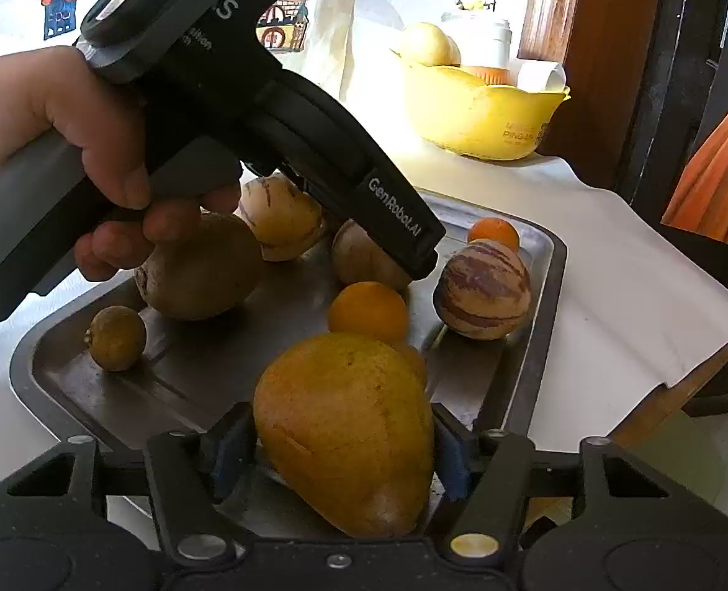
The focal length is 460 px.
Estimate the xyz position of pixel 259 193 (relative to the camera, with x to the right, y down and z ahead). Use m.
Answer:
(-0.056, -0.055, 0.242)

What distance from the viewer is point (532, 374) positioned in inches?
7.61

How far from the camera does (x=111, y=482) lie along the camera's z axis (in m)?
0.080

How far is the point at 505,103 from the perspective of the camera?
1.382 feet

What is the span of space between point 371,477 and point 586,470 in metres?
0.049

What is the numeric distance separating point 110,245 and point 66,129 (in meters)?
0.043

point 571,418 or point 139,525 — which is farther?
point 571,418

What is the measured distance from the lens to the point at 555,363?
0.227m

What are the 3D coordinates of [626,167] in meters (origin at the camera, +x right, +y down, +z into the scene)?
(0.444, -0.215, 0.671)

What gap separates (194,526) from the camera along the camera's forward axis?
58 mm

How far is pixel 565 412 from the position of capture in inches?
7.86

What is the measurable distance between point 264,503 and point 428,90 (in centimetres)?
42.9

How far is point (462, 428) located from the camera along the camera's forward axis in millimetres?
110

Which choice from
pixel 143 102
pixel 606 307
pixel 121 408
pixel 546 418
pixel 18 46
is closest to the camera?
pixel 143 102

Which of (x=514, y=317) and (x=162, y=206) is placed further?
(x=514, y=317)

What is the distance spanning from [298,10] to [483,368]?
44.9cm

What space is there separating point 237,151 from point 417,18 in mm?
506

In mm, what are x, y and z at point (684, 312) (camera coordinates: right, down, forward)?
(253, 13, 302)

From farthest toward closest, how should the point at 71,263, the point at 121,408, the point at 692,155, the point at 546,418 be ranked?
the point at 692,155 → the point at 546,418 → the point at 121,408 → the point at 71,263

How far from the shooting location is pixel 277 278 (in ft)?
0.838

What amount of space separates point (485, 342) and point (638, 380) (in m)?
0.090

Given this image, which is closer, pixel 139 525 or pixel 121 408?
pixel 139 525

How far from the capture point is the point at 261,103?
0.120 metres
